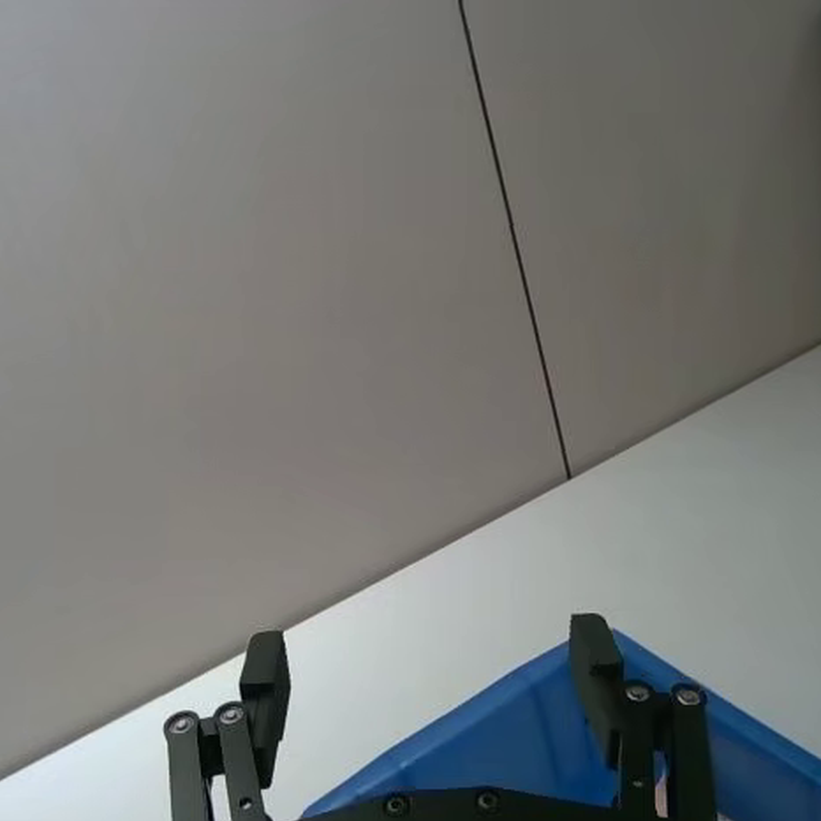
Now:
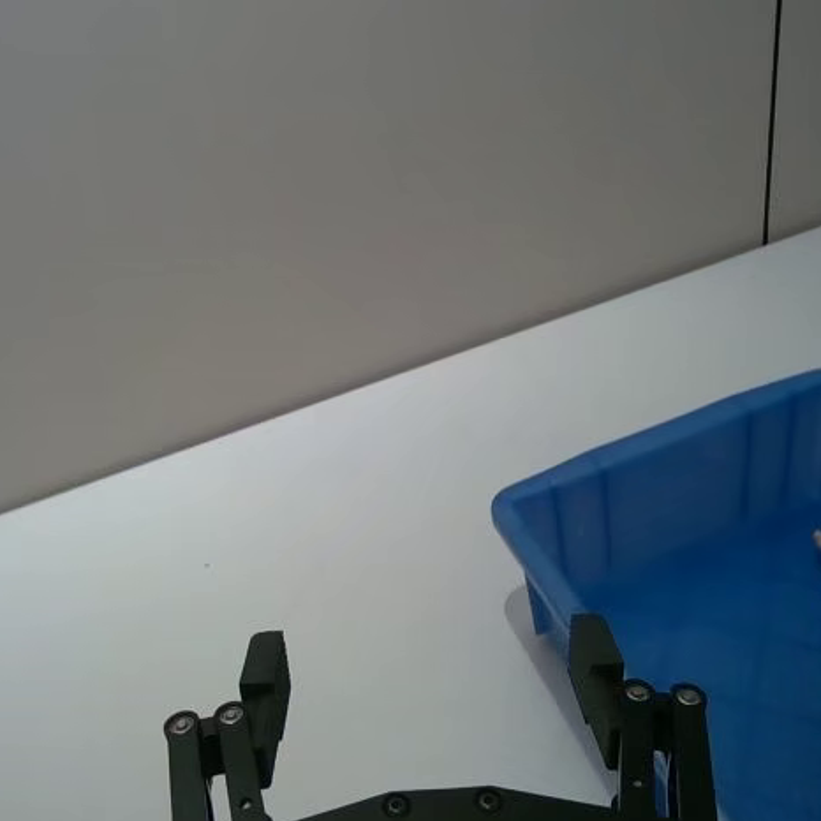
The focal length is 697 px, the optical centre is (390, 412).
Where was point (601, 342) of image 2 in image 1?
[432, 597]
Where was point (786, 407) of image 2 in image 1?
[564, 676]
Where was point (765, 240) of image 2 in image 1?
[569, 474]
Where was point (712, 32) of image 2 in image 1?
[479, 319]
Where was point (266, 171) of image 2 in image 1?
[84, 488]
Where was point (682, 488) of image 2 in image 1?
[485, 775]
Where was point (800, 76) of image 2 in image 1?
[562, 342]
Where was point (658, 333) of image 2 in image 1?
[482, 582]
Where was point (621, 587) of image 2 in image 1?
out of view
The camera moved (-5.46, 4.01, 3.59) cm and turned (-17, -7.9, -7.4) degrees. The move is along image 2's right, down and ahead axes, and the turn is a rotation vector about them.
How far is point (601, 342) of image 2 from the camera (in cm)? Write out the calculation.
Match in image 1: (432, 597)
Lens distortion: small
Corrected for the turn = (432, 597) rotated by (17, 7.9, 7.4) degrees = (516, 397)
Parallax in x = 516 − 601 = -85 px
Pixels from centre = 516 − 390 = 126 px
Depth = (focal length × move right − pixels from centre × move ahead) ÷ parallax = (697 × (-5.46) − 126 × 3.59) ÷ (-85) = (-3805.62 − 452.34) ÷ (-85) = -4257.96 ÷ (-85) = 50.1 cm
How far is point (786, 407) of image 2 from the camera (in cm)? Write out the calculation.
Match in image 1: (564, 676)
Lens distortion: small
Corrected for the turn = (564, 676) rotated by (17, 7.9, 7.4) degrees = (633, 489)
Parallax in x = 633 − 786 = -153 px
Pixels from centre = 633 − 390 = 243 px
Depth = (focal length × move right − pixels from centre × move ahead) ÷ parallax = (697 × (-5.46) − 243 × 3.59) ÷ (-153) = (-3805.62 − 872.37) ÷ (-153) = -4677.99 ÷ (-153) = 30.6 cm
